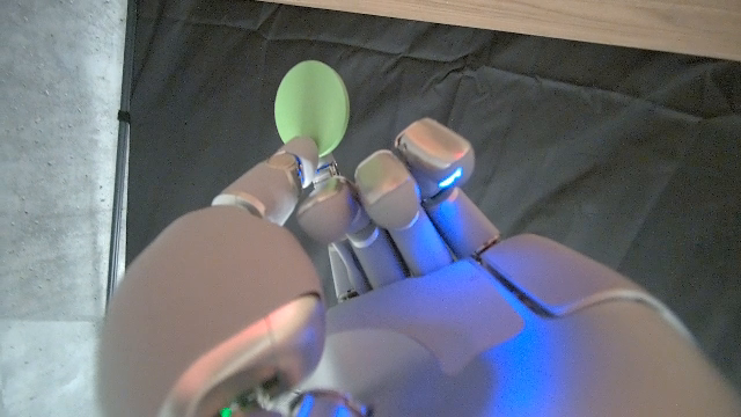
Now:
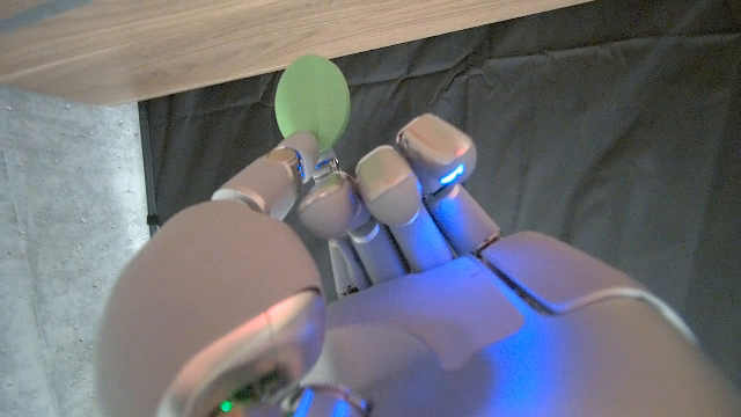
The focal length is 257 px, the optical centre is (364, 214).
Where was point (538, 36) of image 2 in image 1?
[535, 59]
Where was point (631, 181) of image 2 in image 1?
[572, 220]
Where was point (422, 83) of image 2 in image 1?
[418, 67]
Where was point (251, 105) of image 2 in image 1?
[249, 33]
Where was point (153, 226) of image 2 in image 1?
[124, 123]
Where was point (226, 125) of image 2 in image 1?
[218, 43]
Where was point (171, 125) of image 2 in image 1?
[161, 23]
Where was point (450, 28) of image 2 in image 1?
[458, 21]
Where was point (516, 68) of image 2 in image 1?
[507, 83]
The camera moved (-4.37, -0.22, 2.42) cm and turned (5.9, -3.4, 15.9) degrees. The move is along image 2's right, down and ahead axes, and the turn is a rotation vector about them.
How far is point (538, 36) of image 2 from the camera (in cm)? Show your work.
Same point in image 1: (535, 59)
Lens distortion: small, but non-square pixels can throw off triangulation
Depth ≈ 43.6 cm
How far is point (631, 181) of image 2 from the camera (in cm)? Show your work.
Same point in image 1: (572, 220)
Lens distortion: small
With the camera's turn undone = (572, 220) rotated by (-5.9, 3.4, -15.9) degrees = (594, 185)
Shift in x = 594 − 631 = -37 px
Pixels from centre = 594 − 364 = 230 px
Depth = (focal length × move right − pixels from centre × move ahead) / shift = (257 × (-4.37) − 230 × 2.42) / (-37) = (-1123.09 − 556.6) / (-37) = -1679.69 / (-37) = 45.4 cm
